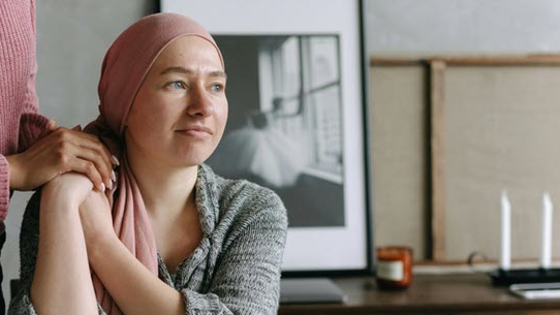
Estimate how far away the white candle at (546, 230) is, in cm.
196.7
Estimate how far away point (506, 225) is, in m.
1.972
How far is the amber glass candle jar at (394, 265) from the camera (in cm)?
188.6
